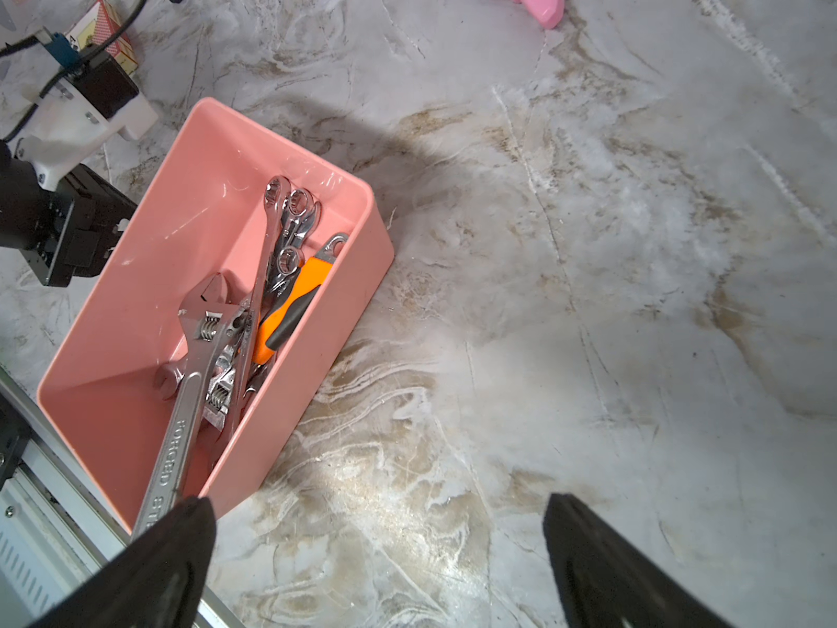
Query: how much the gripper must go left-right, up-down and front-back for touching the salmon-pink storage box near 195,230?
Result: Approximately 0.150 m left, 0.018 m up and 0.213 m forward.
